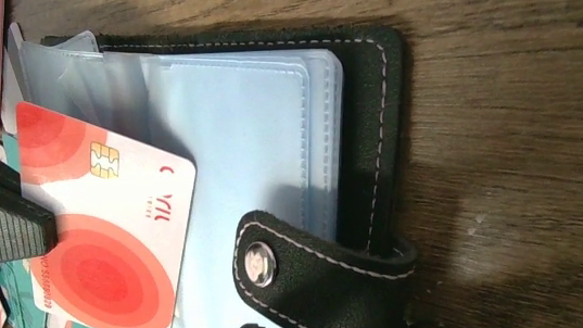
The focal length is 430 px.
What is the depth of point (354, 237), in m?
0.091
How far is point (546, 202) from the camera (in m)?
0.073
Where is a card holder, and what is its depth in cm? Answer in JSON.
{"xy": [367, 50], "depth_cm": 8.2}
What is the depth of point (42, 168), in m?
0.127
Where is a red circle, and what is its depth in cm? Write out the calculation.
Pixel: (109, 282)
Opposite edges: (57, 247), (171, 318)
Size in the image = √((171 - 57)² + (318 - 247)²) = 134 px
Actual size ≈ 4.5 cm
Depth = focal length · actual size / size in the image = 430 · 4.5 / 134 = 14.4 cm
